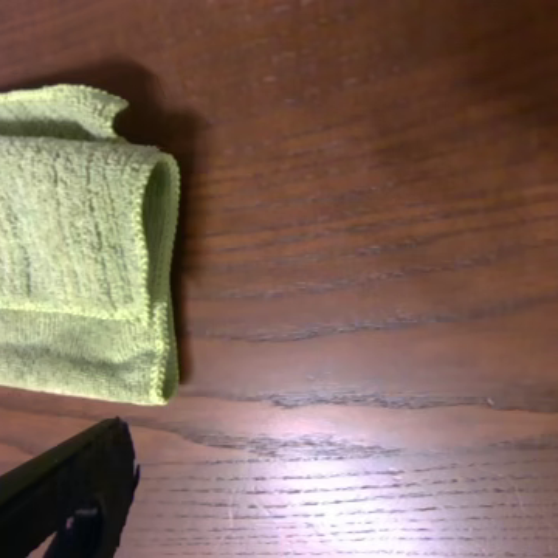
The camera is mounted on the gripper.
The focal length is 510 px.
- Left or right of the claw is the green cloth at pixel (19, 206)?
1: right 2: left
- 2
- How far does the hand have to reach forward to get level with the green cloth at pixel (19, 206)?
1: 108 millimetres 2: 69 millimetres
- 1
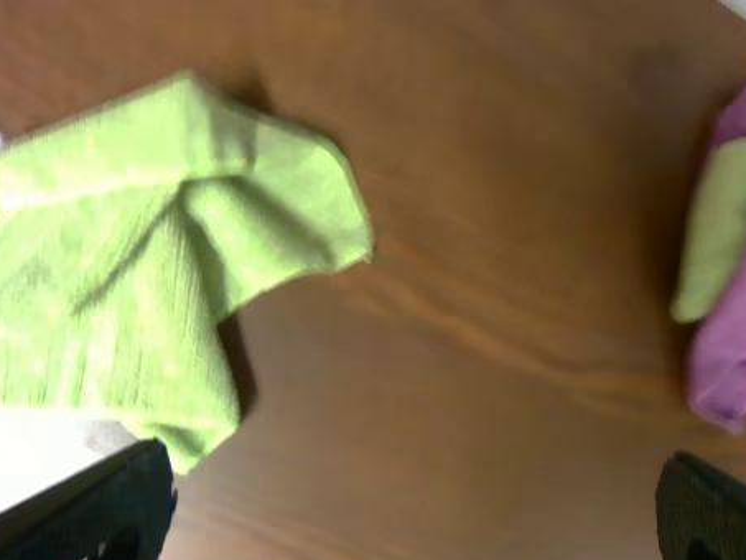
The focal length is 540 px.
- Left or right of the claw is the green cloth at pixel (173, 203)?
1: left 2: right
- 1
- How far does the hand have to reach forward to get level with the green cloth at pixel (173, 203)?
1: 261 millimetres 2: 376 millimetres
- 1
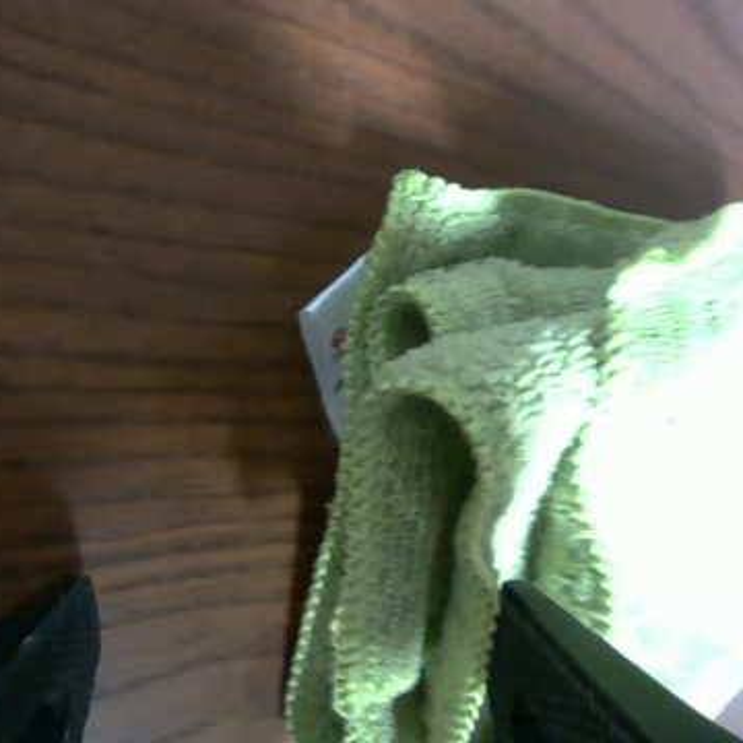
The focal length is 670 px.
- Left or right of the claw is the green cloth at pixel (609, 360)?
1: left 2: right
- 2
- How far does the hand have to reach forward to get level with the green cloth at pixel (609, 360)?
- 13 millimetres
